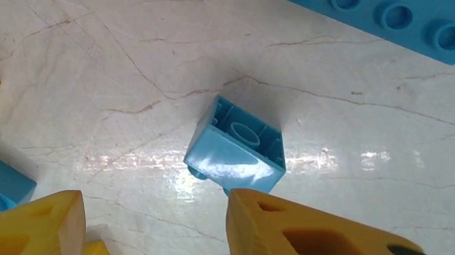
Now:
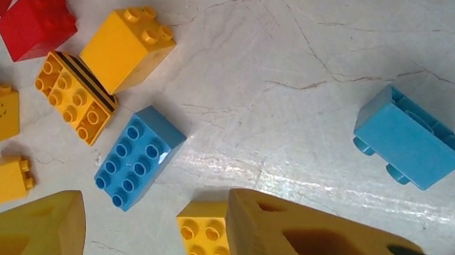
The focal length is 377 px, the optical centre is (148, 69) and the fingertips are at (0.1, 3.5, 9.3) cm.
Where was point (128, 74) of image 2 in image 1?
out of view
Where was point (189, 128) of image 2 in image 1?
[37, 172]
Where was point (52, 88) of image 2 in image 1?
out of view
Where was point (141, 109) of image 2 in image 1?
out of view
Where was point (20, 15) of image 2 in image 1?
out of view
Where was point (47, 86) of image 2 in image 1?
out of view
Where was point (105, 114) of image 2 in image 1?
out of view
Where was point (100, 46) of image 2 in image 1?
out of view
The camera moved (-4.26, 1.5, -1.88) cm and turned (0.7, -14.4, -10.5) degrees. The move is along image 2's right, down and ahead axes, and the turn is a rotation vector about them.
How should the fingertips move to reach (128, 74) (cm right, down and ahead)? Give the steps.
Same point in image 1: out of view, so can't triangulate
Depth by eye ≈ 20.8 cm
Right of the camera = (x - centre x) · depth / focal length = (128 - 148) · 20.8 / 377 = -1.1 cm
Down from the camera = (y - centre y) · depth / focal length = (74 - 69) · 20.8 / 377 = 0.3 cm
Offset = (right, down, depth) - fingertips = (-1.1, 0.3, 20.8) - (0.1, 3.5, 9.3) = (-1.2, -3.2, 11.5) cm
Between the fingers? no
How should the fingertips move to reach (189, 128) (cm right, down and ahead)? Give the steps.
Same point in image 1: (37, 172)
Lens distortion: small
With the camera's turn undone = (37, 172) rotated by (-0.7, 14.4, 10.5) degrees = (118, 160)
Disparity in x = 118 - 189 = -71 px
Pixels from centre = 118 - 148 = -30 px
Depth = (focal length · move right - pixels from centre · move ahead) / disparity = (377 · (-4.26) - (-30) · (-1.88)) / (-71) = (-1606.02 - 56.4) / (-71) = -1662.42 / (-71) = 23.4 cm
Right of the camera = (x - centre x) · depth / focal length = (189 - 148) · 23.4 / 377 = 2.5 cm
Down from the camera = (y - centre y) · depth / focal length = (128 - 69) · 23.4 / 377 = 3.7 cm
Offset = (right, down, depth) - fingertips = (2.5, 3.7, 23.4) - (0.1, 3.5, 9.3) = (2.4, 0.2, 14.1) cm
Between the fingers? no
